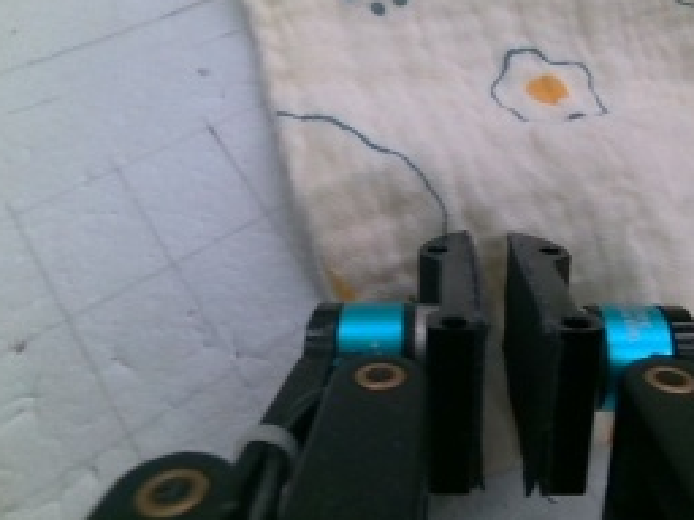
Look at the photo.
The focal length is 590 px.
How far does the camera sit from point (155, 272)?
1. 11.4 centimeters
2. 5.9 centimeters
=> 1. 11.4 centimeters
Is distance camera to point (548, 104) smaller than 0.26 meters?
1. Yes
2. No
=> 1. Yes
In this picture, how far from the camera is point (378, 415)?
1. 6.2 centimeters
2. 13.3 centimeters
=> 1. 6.2 centimeters
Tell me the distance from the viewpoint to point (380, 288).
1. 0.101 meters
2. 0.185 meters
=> 1. 0.101 meters
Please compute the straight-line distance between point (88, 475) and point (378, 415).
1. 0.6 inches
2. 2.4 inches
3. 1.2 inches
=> 2. 2.4 inches
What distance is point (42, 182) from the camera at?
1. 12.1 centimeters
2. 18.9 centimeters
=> 1. 12.1 centimeters
